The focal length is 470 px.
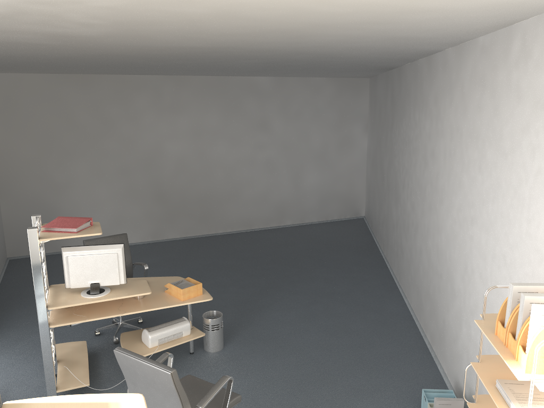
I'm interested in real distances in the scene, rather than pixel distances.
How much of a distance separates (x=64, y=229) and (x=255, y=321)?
2509 millimetres

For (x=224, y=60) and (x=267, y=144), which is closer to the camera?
(x=224, y=60)

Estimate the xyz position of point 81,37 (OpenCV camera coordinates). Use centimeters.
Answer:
(-139, -121, 343)

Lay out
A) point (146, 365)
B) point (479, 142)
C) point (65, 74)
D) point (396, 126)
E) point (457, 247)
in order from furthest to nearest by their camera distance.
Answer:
point (65, 74) > point (396, 126) > point (457, 247) > point (479, 142) > point (146, 365)

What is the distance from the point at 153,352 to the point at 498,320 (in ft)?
10.1

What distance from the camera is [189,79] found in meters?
8.42

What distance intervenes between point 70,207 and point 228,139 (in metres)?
3.04

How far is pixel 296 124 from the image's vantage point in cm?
939

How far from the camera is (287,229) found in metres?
9.54

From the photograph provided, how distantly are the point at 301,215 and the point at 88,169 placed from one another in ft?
13.9

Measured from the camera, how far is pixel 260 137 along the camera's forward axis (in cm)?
914

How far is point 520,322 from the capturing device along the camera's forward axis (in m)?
2.11

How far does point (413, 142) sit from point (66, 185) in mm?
5653

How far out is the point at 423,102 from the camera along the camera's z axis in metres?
5.32

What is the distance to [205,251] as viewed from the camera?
8151mm

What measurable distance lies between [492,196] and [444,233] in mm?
1188

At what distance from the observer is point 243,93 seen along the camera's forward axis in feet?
29.0

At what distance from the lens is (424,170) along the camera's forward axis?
5.22 metres

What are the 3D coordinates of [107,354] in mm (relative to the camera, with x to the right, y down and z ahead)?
(-1696, 1543, 4844)

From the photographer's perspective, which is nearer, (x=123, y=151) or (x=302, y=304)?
(x=302, y=304)

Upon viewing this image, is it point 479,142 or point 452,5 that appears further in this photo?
point 479,142

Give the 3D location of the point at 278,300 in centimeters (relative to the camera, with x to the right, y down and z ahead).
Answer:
(8, 126, 610)

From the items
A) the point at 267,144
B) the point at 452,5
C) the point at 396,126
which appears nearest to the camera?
the point at 452,5
